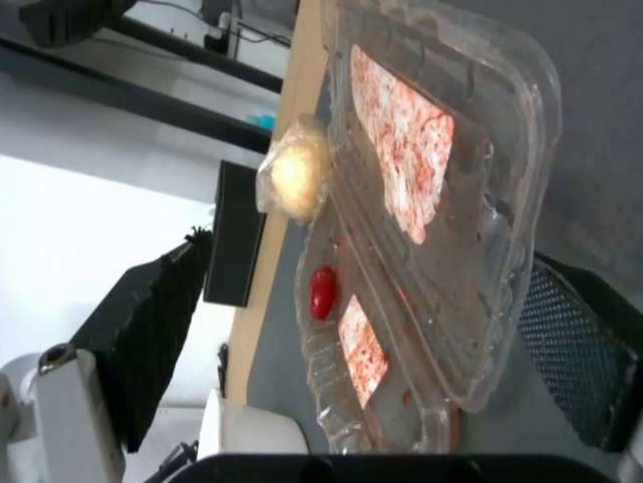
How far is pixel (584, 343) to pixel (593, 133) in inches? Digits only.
3.1
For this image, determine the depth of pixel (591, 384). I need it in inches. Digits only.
3.1
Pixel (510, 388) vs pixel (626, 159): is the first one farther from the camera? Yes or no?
Yes.
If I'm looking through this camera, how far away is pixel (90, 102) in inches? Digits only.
31.7
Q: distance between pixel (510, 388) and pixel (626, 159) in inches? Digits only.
3.2
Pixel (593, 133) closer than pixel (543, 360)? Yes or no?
No.
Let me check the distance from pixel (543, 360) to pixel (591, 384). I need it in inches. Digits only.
0.7
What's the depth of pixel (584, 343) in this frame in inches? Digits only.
3.1
